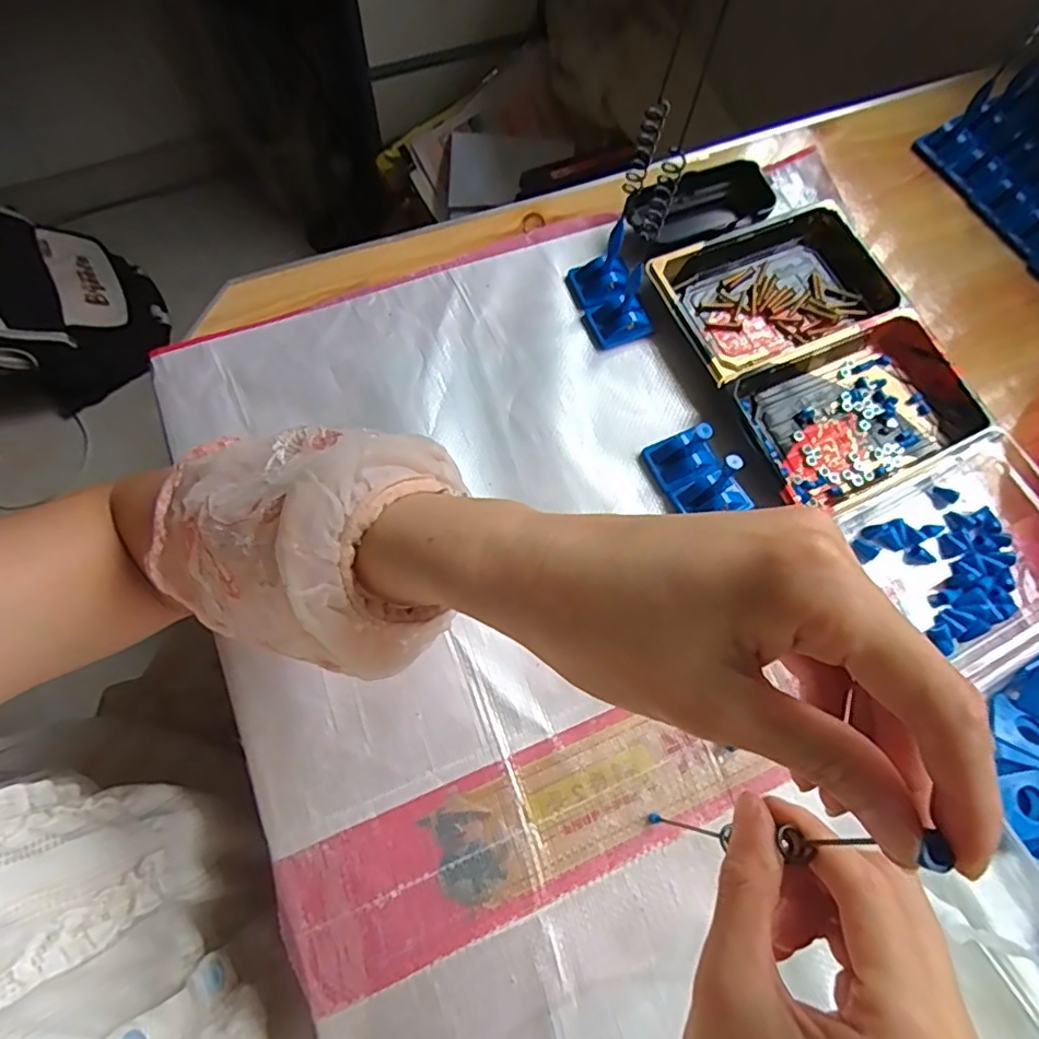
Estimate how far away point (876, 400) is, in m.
0.412
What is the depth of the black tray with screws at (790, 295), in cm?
46.0
